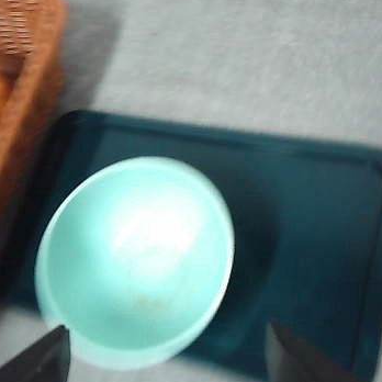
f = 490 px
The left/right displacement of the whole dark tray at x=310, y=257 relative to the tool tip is 9 cm right.
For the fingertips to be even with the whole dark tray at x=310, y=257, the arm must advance 18 cm.
